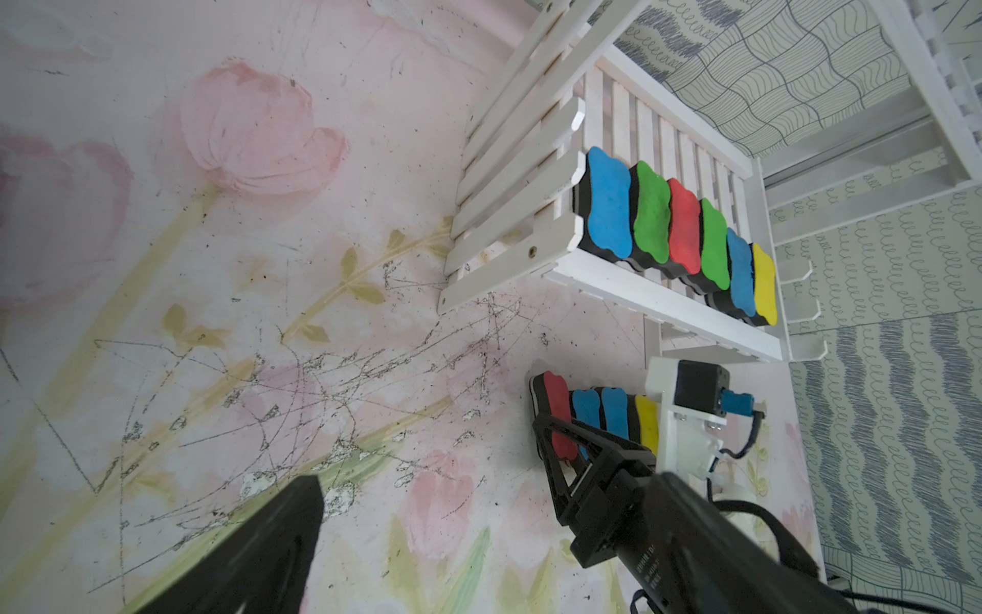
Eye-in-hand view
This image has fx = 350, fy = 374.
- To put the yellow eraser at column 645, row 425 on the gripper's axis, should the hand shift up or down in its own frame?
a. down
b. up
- a. down
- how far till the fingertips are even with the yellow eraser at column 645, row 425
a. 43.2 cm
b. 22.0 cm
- b. 22.0 cm
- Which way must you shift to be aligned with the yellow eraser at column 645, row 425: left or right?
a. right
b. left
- a. right
